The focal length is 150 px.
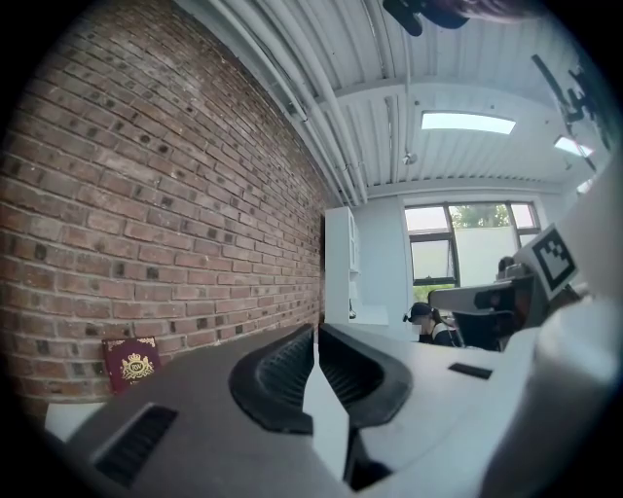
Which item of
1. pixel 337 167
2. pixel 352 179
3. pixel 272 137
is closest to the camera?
pixel 272 137

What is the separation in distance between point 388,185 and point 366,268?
5.295ft

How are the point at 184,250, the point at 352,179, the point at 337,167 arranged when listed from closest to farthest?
the point at 184,250 < the point at 337,167 < the point at 352,179

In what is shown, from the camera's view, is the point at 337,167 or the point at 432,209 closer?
the point at 337,167

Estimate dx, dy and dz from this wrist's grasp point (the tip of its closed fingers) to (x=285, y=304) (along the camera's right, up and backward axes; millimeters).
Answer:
(-190, -316, -821)

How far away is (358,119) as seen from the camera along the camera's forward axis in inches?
52.56

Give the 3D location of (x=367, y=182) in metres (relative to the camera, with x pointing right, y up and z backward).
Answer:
(1.006, 1.247, -2.482)

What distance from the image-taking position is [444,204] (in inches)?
89.76

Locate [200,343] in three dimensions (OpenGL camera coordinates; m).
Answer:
(-0.423, -0.355, -0.412)

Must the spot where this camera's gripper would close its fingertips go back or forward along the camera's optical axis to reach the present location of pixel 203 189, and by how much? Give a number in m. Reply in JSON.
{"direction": "forward", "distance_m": 0.373}

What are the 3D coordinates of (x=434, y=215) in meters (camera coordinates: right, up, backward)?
(2.415, 0.681, -2.387)

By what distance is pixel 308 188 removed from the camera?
1370 millimetres

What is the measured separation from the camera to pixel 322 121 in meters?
1.067

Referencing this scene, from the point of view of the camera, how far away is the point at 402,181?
7.636 ft

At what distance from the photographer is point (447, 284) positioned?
6.844 feet

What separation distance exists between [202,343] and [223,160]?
0.783 meters

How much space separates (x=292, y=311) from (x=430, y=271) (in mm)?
2634

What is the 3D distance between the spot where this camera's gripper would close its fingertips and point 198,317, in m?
0.572

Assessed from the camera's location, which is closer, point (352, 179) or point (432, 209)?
point (352, 179)

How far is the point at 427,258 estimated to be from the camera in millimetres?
2316

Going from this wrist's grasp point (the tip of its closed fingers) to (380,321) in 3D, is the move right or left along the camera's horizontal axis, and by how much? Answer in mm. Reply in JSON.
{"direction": "right", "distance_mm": 630}

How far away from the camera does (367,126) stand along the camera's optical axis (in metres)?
1.425

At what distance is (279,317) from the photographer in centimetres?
86.2

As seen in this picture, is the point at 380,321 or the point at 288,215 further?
the point at 380,321

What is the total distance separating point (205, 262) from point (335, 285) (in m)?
1.124

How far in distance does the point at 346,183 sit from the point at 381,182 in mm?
958

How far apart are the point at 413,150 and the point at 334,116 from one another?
1416 mm
